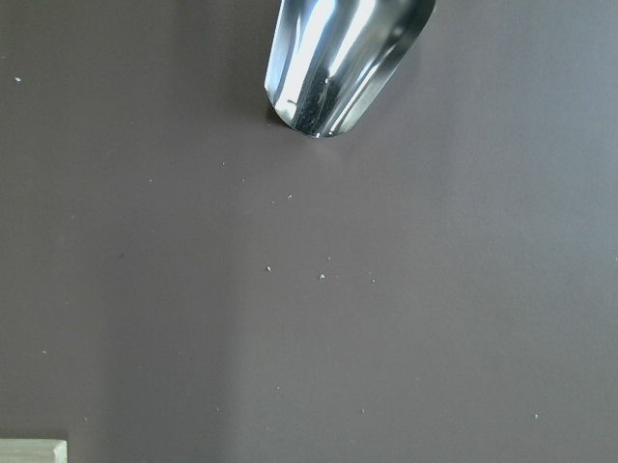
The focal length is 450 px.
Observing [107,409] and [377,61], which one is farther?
[107,409]

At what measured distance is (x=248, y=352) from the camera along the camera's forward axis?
325 millimetres

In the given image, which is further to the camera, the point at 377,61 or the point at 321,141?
the point at 321,141

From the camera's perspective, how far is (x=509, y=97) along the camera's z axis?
1.084 feet

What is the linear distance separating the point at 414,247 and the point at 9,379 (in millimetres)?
308

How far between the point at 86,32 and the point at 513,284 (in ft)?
1.186

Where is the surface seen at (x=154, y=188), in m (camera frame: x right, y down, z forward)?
(-0.113, -0.030, 0.322)

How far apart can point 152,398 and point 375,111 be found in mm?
265

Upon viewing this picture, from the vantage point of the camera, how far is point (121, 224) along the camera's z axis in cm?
32.2

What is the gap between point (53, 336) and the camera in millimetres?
320

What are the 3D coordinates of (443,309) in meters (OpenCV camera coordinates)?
(0.098, 0.058, 0.329)

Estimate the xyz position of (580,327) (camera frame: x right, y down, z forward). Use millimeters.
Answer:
(202, 73, 333)

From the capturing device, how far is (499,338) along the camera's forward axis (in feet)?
1.085

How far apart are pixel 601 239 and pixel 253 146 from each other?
0.268 meters

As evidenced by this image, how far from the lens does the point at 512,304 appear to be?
33.1cm

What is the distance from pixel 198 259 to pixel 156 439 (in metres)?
0.134

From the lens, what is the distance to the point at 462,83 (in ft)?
1.081

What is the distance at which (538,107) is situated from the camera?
1.087 ft

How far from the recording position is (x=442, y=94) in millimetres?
329

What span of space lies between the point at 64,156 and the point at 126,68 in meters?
0.078
